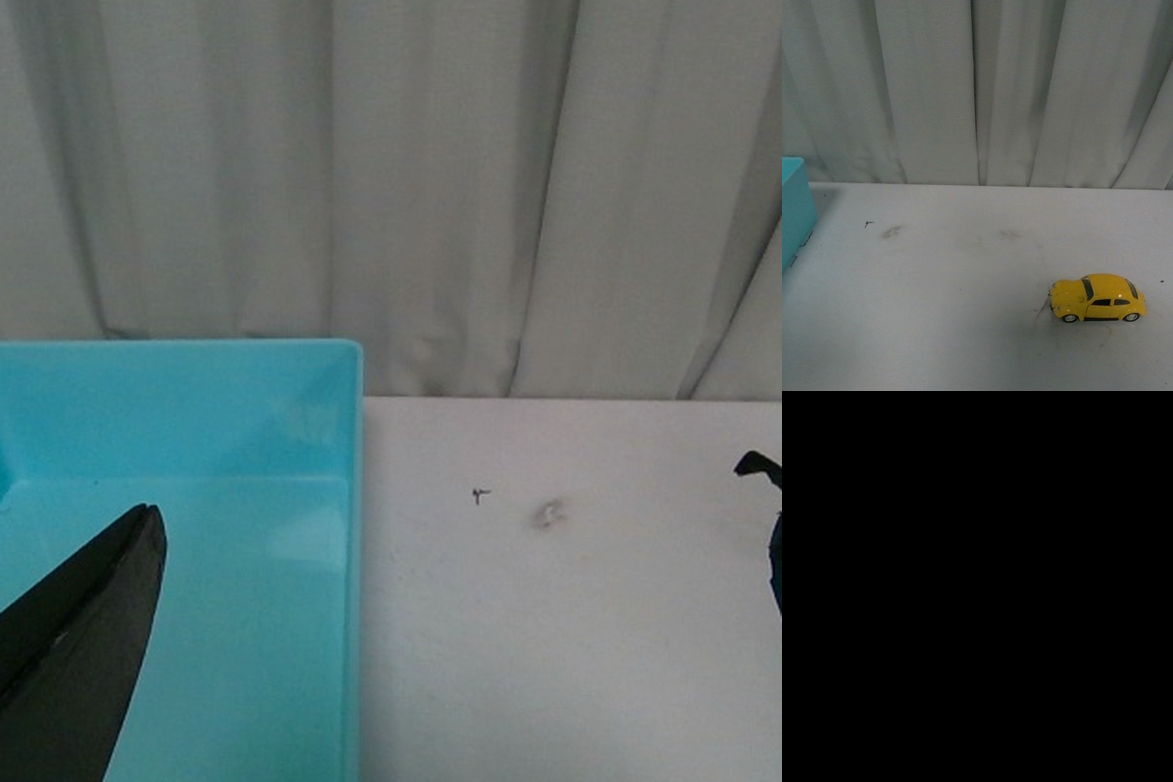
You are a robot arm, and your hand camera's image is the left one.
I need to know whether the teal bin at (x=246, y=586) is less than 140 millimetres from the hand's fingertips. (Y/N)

N

